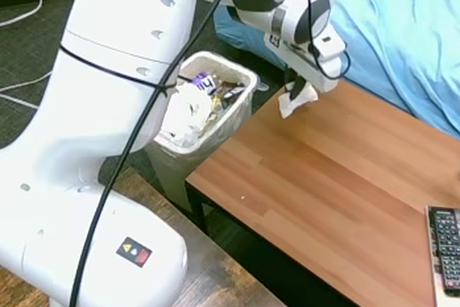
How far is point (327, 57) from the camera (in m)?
0.989
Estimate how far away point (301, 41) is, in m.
0.907
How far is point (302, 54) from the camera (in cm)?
105.5
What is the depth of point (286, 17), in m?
0.883
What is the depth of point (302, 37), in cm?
89.7
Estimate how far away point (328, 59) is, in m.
1.005
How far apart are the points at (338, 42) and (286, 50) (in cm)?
12.8
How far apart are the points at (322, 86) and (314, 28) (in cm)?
17.3
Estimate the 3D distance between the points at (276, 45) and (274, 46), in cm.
0.7
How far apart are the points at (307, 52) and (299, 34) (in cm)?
13.1
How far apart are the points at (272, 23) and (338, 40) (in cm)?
17.4
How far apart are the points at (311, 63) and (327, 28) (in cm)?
7.9
